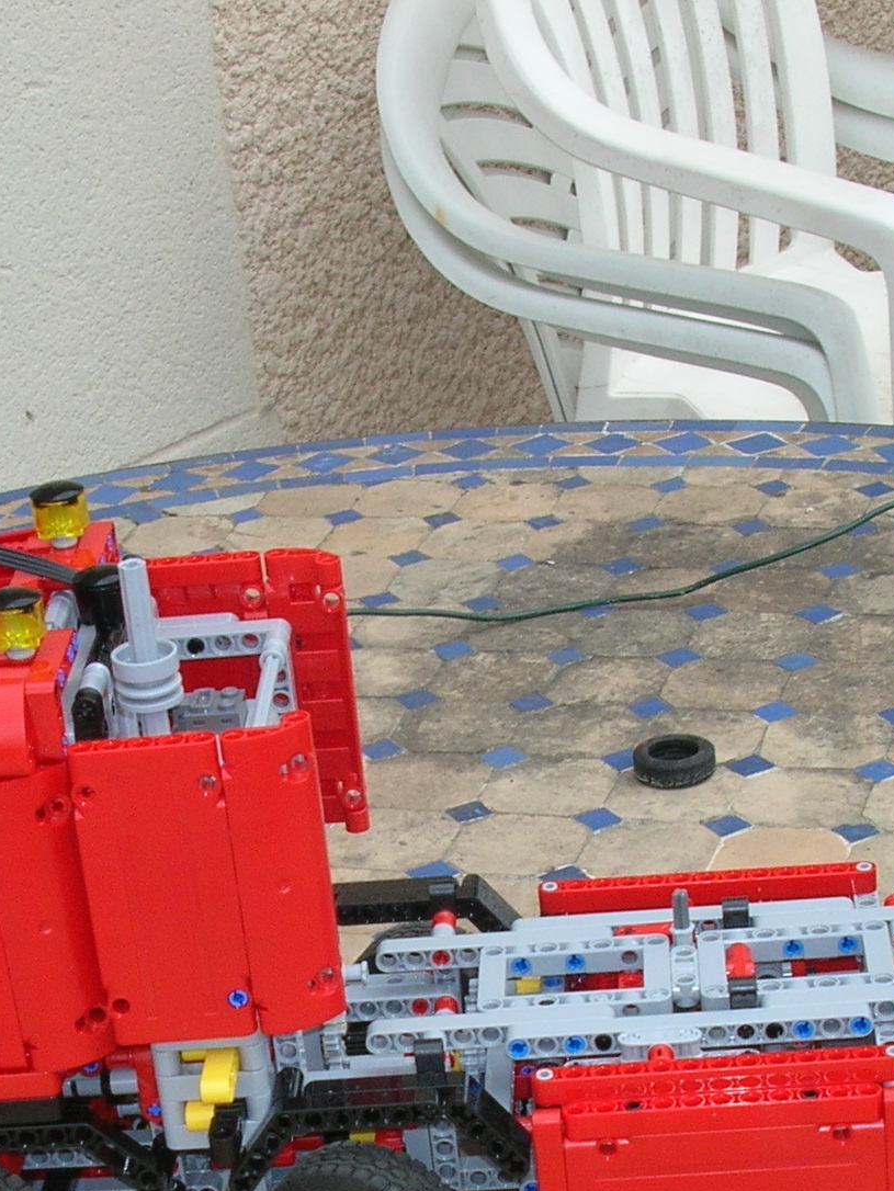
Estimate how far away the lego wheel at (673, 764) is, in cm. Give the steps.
Endpoints: (632, 761), (716, 761)
True size ≈ 3.3 cm
Size in pixels = 716 - 632 = 84 px
Focal length ≈ 3040 px
Distance = focal length · true size / size in pixels = 3040 · 3.3 / 84 = 119.4 cm
